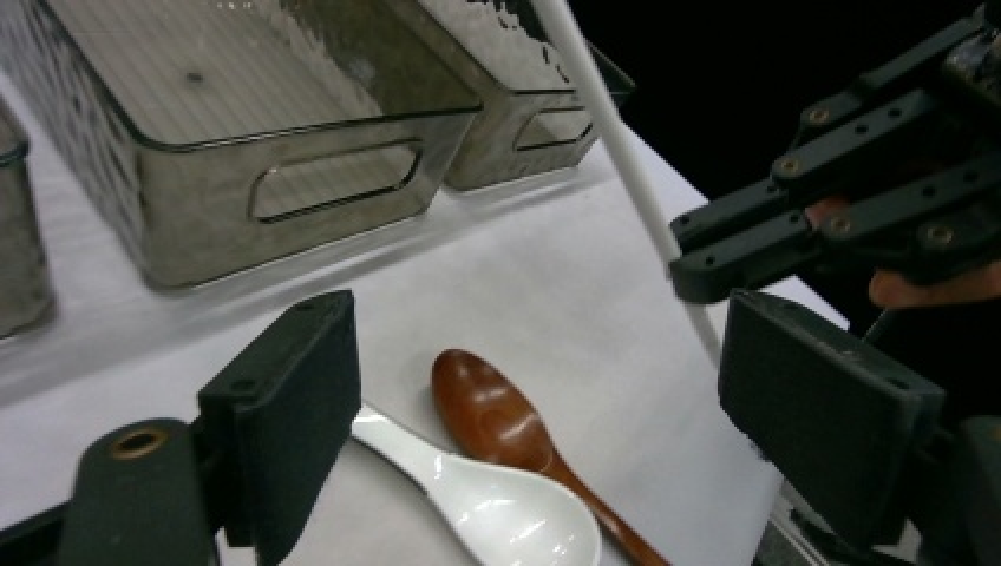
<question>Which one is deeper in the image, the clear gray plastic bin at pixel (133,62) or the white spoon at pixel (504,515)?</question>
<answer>Seen from the camera, of the white spoon at pixel (504,515) and the clear gray plastic bin at pixel (133,62) the further one is the clear gray plastic bin.</answer>
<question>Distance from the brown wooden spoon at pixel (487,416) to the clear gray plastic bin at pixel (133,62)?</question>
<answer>The distance separating the clear gray plastic bin at pixel (133,62) and the brown wooden spoon at pixel (487,416) is roughly 262 mm.</answer>
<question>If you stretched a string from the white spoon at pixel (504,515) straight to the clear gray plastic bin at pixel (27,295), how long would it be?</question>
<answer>Measured point to point, the white spoon at pixel (504,515) and the clear gray plastic bin at pixel (27,295) are 178 mm apart.</answer>
